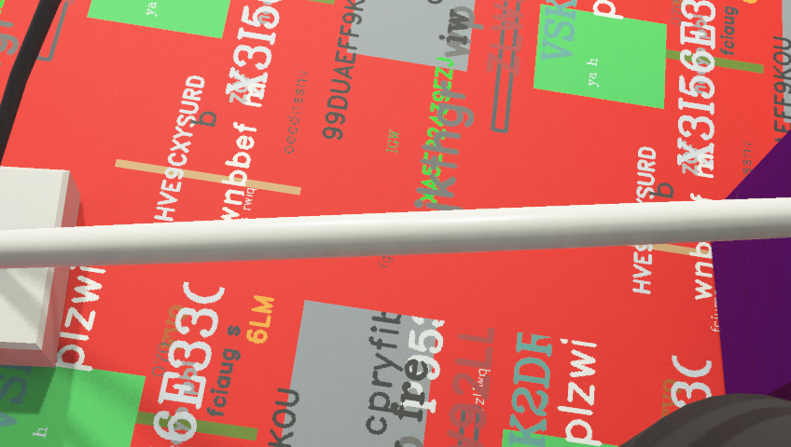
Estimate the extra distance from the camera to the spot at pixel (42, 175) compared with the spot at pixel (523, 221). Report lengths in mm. 215 millimetres
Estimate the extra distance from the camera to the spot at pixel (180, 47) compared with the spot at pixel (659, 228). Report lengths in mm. 273 millimetres
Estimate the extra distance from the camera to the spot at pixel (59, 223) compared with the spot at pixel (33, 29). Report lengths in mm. 68 millimetres
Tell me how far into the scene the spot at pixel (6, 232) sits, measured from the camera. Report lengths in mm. 243 millimetres
